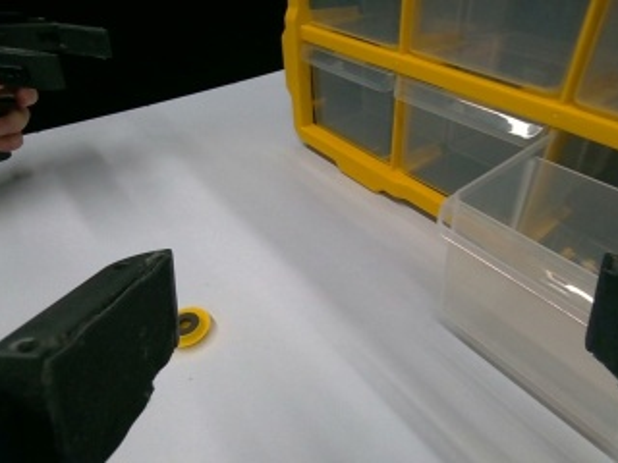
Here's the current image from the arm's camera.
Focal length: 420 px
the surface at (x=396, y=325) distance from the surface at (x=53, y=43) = 36.8 centimetres
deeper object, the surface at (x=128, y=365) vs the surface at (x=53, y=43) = the surface at (x=53, y=43)
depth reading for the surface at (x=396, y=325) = 25.8 centimetres
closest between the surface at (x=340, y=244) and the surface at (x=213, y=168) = the surface at (x=340, y=244)
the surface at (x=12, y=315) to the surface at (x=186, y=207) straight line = 14.5 centimetres
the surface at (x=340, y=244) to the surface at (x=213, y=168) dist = 17.3 centimetres
